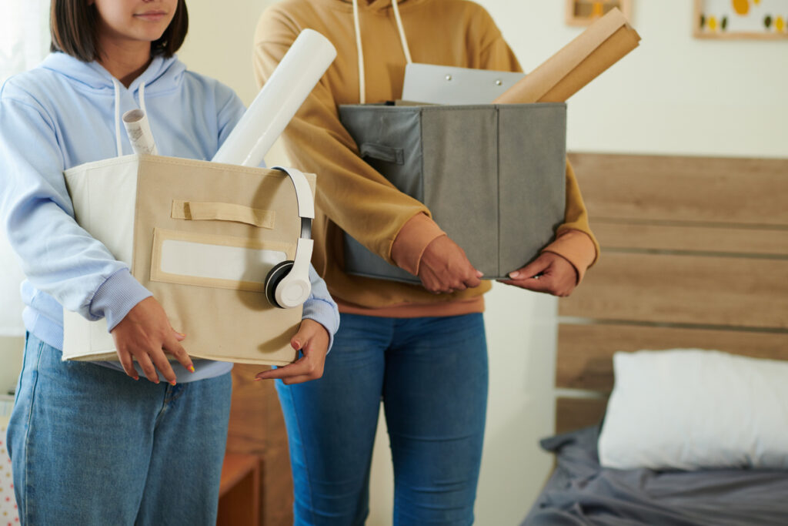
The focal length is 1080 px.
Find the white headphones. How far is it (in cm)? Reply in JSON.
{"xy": [295, 270], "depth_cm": 145.9}
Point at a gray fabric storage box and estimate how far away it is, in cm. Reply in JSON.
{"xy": [469, 175], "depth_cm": 175.5}
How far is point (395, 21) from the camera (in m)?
1.890
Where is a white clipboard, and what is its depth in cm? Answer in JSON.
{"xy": [455, 84], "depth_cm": 182.2}
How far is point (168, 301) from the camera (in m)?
1.435
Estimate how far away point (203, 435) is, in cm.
165.7
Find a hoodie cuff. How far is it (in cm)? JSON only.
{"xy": [414, 241], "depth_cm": 167.3}
